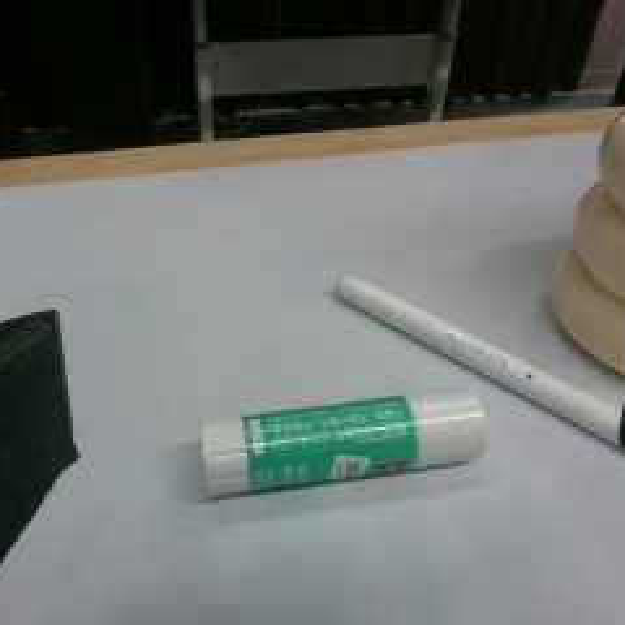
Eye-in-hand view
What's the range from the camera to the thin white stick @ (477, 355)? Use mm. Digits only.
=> 238
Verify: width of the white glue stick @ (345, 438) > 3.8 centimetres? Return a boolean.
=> false
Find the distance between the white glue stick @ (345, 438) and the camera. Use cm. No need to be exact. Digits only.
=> 19
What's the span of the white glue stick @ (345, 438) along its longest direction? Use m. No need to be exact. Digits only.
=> 0.10
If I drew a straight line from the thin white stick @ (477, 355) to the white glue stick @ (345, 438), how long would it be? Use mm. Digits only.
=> 84
